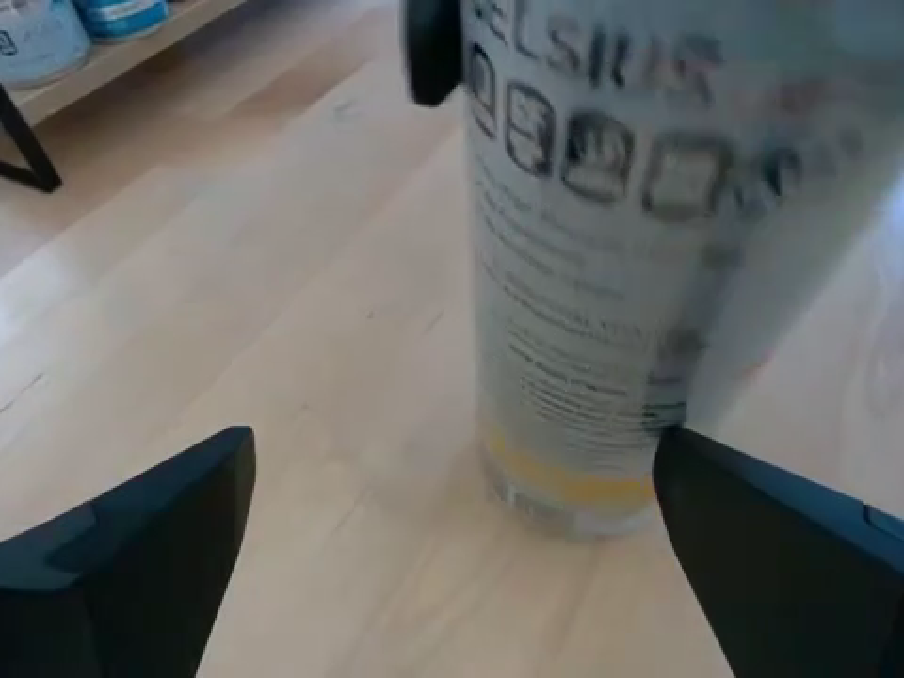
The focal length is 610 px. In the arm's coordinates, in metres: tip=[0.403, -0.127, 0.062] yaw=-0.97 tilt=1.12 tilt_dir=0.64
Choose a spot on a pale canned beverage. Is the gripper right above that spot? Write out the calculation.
Pale canned beverage: pixel (695, 130)
Going straight down, the gripper lands at: (451, 603)
Offset right in the picture ≈ 0.029 m
Offset up in the picture ≈ 0.001 m
Picture right, in the arm's axes = (cos(yaw), sin(yaw)) = (cos(-0.97), sin(-0.97)) = (0.565, -0.825)
Picture up, in the arm's axes = (-sin(yaw), cos(yaw)) = (0.825, 0.565)
Move = offset right × picture right + offset up × picture up = 0.029 × (0.565, -0.825) + 0.001 × (0.825, 0.565) = (0.017, -0.023) m
New position = tip + move = (0.403, -0.127) + (0.017, -0.023) = (0.420, -0.150) m
Distance to move = √(0.017² + (-0.023)²) = 0.029 m
Lined up (within 0.02 m)? 0.029 ≥ 0.02, so no
